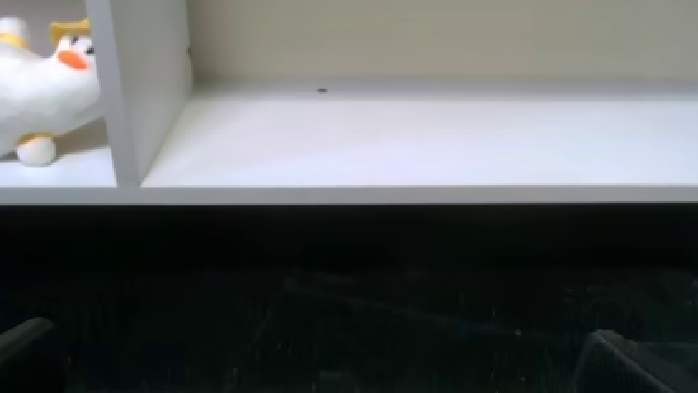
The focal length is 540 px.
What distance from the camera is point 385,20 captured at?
1.517 feet

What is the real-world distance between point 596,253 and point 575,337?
0.103 metres

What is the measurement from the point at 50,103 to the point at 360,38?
0.851 ft

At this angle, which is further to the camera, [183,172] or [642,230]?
[642,230]

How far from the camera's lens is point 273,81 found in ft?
1.549

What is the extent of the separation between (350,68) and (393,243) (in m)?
0.166

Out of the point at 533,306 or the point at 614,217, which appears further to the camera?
the point at 614,217

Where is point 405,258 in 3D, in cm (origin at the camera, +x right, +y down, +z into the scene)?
(4.1, 4.6, 40.7)

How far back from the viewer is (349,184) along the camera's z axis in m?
0.317

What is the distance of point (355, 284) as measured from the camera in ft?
1.247

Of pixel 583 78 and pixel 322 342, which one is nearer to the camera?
pixel 322 342

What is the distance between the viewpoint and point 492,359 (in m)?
0.325

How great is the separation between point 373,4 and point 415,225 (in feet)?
0.623

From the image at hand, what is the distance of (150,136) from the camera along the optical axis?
0.331 metres

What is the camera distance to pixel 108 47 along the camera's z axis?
27.7 cm

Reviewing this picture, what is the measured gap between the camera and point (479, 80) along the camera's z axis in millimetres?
490

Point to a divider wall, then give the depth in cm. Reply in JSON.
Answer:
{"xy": [134, 15], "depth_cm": 30.6}

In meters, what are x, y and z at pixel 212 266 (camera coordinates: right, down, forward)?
(-0.100, 0.051, 0.390)
